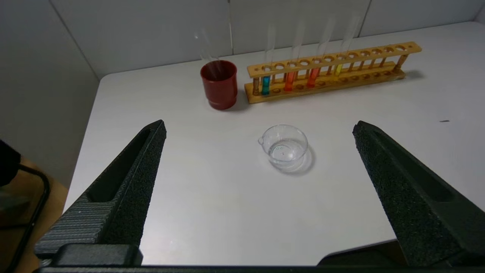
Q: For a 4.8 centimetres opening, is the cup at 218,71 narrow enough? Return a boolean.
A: False
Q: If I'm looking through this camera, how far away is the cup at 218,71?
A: 22 inches
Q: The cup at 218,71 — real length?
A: 4 inches
